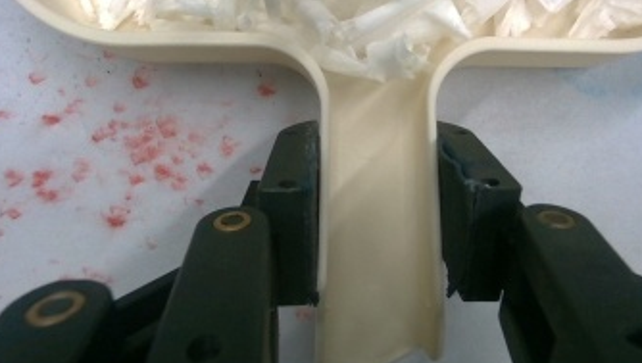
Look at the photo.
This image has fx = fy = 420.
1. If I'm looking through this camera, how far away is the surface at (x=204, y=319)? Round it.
about 5 cm
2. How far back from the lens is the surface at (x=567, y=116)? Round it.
about 11 cm
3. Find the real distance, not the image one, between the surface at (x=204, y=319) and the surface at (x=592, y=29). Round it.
about 11 cm
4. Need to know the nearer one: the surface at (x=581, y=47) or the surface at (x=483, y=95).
the surface at (x=581, y=47)
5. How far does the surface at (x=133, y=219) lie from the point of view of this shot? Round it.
about 11 cm
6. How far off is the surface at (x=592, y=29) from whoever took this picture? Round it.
about 10 cm
